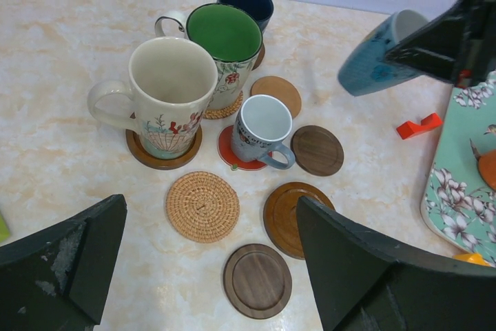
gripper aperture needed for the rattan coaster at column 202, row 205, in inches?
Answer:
4.0
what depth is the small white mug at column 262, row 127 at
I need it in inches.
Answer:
16.3
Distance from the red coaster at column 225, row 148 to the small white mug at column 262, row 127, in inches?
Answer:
2.5
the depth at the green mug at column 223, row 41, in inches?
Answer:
16.7
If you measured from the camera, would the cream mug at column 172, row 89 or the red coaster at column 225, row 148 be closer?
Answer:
cream mug
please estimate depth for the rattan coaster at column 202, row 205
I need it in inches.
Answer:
15.8
